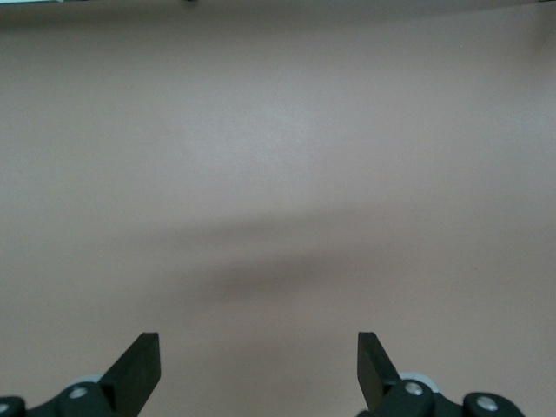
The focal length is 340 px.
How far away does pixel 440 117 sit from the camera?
0.493 meters

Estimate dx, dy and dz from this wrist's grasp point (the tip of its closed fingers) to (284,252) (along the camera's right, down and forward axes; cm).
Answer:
(1.6, -0.2, 34.6)

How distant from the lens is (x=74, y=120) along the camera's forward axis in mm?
475

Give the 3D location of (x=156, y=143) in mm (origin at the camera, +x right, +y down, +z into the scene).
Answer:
(-178, -99, 483)

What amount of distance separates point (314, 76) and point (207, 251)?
300mm

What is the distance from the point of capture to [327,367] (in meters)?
0.534

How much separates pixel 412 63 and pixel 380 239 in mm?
261

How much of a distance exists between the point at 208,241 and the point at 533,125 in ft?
1.698

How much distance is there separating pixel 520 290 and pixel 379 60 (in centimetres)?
42.0

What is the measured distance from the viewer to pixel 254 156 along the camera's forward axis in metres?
0.491

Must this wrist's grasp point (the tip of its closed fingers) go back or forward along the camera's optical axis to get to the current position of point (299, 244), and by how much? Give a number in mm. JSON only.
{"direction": "forward", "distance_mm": 345}

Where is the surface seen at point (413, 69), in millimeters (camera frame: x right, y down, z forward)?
(192, -208, 485)

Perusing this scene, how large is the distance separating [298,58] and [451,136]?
25.2 cm

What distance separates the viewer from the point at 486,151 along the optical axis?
1.643ft

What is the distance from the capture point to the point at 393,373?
0.380 feet

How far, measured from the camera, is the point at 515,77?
492 millimetres

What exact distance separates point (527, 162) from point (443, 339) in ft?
0.993

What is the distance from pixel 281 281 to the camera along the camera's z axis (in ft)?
1.692

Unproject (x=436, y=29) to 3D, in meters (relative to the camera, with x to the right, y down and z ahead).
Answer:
(0.225, -0.263, 0.482)

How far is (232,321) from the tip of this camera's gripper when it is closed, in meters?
0.378

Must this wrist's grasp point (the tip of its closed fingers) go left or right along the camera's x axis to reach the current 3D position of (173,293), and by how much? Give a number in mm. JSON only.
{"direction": "left", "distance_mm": 153}

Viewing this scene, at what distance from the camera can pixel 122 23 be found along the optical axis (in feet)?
1.547
